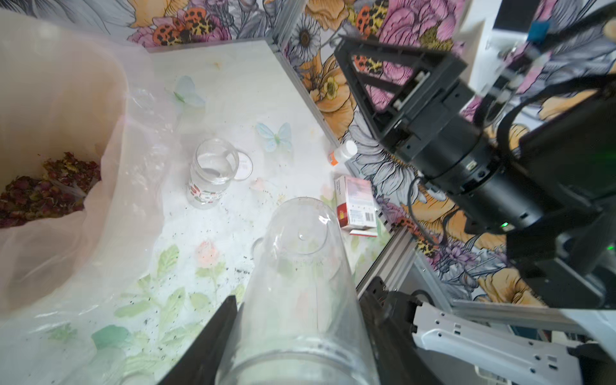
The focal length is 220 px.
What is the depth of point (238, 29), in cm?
62.9
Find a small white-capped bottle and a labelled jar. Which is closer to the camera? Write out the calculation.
Small white-capped bottle: at (343, 153), depth ~ 60.2 cm
Labelled jar: at (209, 176), depth ~ 31.4 cm
Depths: 31.4 < 60.2
Closer to the camera: labelled jar
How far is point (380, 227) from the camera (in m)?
0.670
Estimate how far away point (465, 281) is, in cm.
66.9
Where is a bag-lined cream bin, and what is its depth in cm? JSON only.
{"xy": [59, 132], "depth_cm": 26.3}
